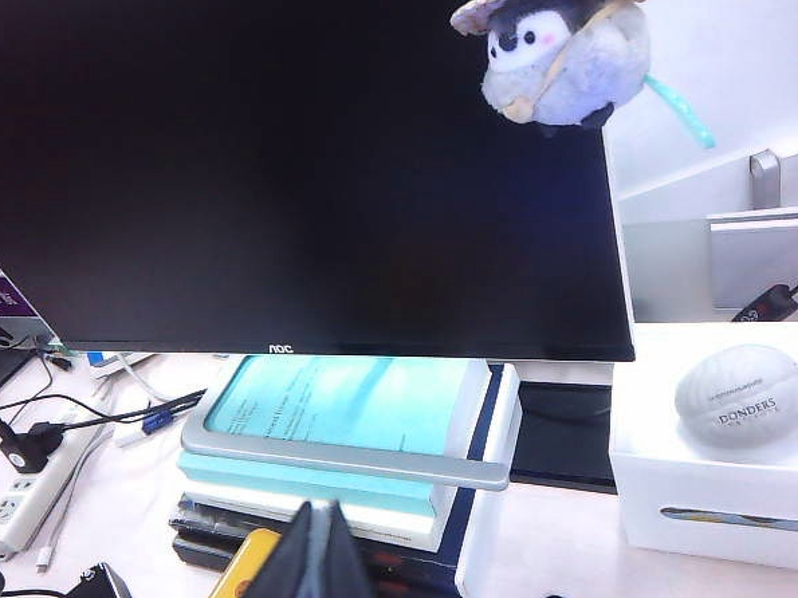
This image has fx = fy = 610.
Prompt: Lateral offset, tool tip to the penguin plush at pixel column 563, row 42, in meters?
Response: 0.070 m to the right.

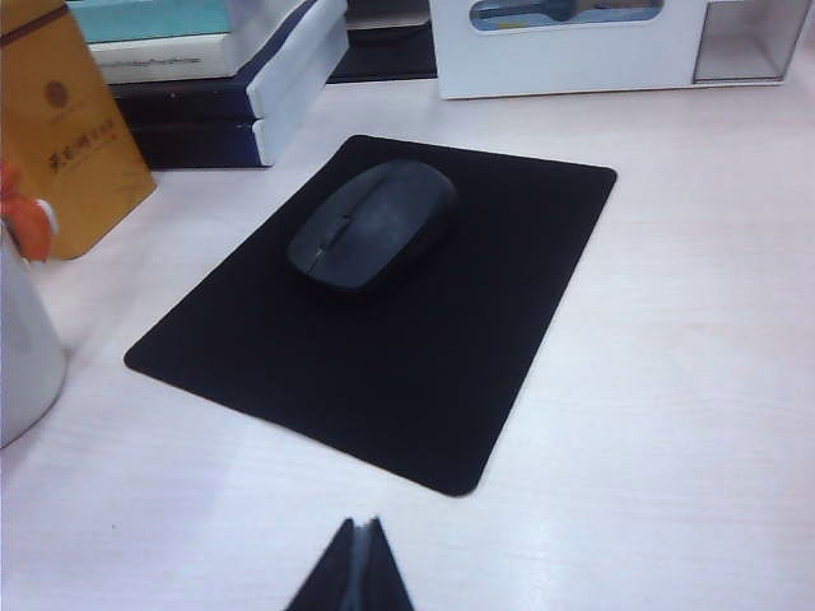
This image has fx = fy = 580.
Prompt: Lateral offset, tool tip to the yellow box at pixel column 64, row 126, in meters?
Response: 0.189 m to the left.

